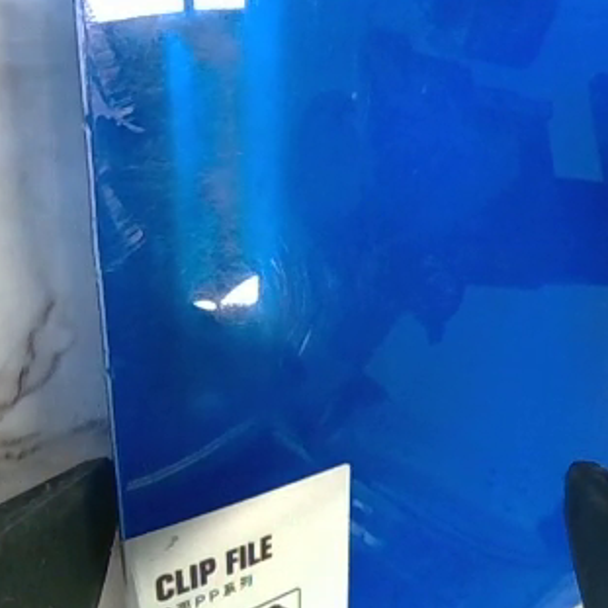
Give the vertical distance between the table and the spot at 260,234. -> Its height is 0.0 cm.
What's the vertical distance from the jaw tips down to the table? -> The drop is 3.2 cm.
